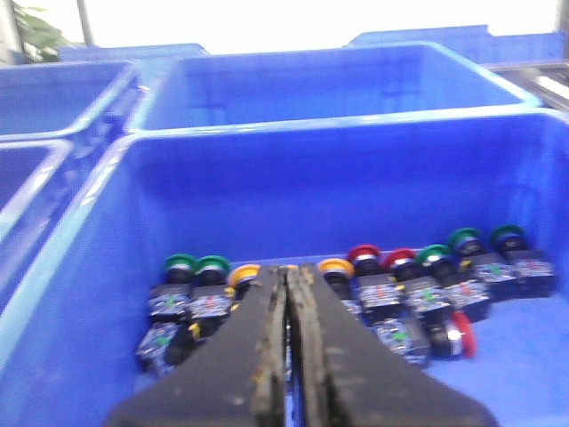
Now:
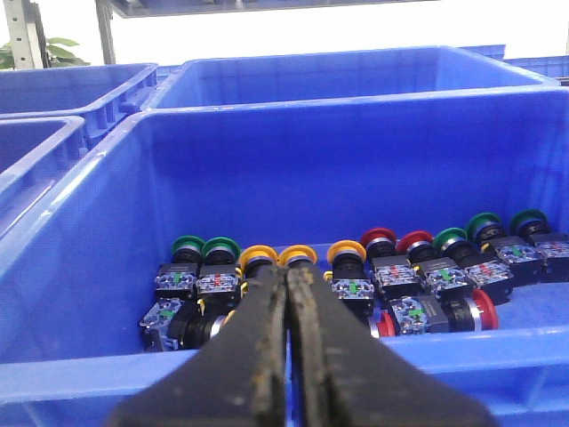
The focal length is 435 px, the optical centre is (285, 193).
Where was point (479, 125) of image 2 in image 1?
[463, 146]
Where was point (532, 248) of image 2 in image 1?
[509, 266]
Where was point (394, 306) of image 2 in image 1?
[379, 329]
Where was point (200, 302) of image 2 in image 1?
[193, 327]
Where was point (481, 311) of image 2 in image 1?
[461, 333]
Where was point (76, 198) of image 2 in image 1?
[73, 252]
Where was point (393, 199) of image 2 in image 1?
[378, 215]
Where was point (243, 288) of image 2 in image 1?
[234, 310]
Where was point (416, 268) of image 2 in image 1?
[400, 287]
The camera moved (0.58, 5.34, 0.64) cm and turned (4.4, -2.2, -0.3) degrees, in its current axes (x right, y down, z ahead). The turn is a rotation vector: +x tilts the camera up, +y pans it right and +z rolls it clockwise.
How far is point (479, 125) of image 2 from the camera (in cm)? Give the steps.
Match in image 1: (463, 146)
Lens distortion: small
Without the rotation = (463, 146) rotated by (-4.4, 2.2, 0.3) degrees = (482, 180)
Shift in y = 180 - 125 = 55 px
Pixels from centre = 180 - 193 = -13 px
Depth = (focal length * move down - pixels from centre * move ahead) / shift = (435 * 5.34 - (-13) * 0.64) / 55 = (2322.9 - (-8.32)) / 55 = 2331.22 / 55 = 42.4 cm
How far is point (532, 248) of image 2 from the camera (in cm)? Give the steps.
Match in image 1: (509, 266)
Lens distortion: small
Without the rotation = (509, 266) rotated by (-4.4, 2.2, 0.3) degrees = (534, 304)
Shift in y = 304 - 248 = 56 px
Pixels from centre = 304 - 193 = 111 px
Depth = (focal length * move down - pixels from centre * move ahead) / shift = (435 * 5.34 - 111 * 0.64) / 56 = (2322.9 - 71.04) / 56 = 2251.86 / 56 = 40.2 cm
